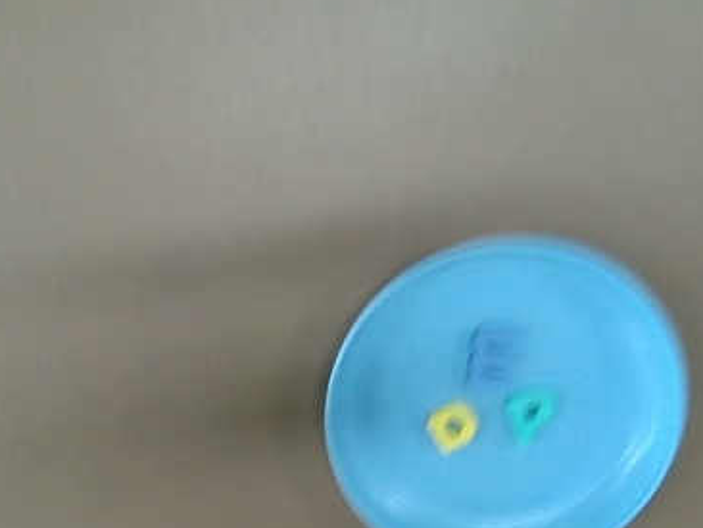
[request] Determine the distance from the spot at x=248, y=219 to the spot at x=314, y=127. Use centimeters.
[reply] roughly 6.1 cm
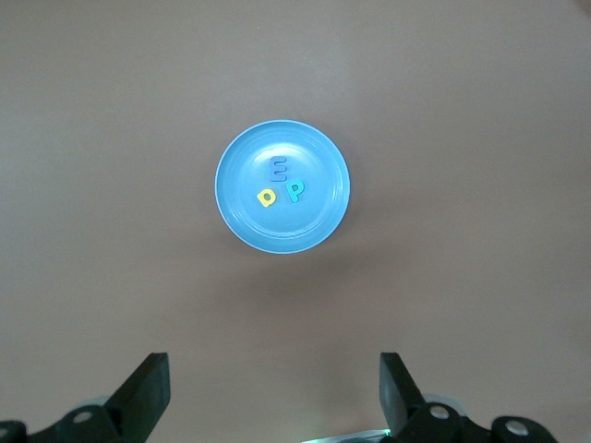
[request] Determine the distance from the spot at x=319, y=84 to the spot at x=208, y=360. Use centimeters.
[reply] roughly 48.6 cm
